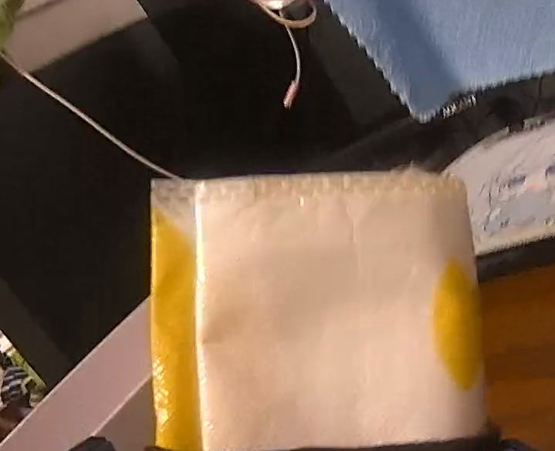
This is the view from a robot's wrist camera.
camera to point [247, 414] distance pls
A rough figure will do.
0.12 m
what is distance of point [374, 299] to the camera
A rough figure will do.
0.13 m
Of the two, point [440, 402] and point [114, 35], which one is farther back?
point [114, 35]
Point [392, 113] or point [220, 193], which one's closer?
point [220, 193]
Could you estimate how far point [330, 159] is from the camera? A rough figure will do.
0.66 m
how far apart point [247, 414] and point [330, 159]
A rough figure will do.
0.56 m
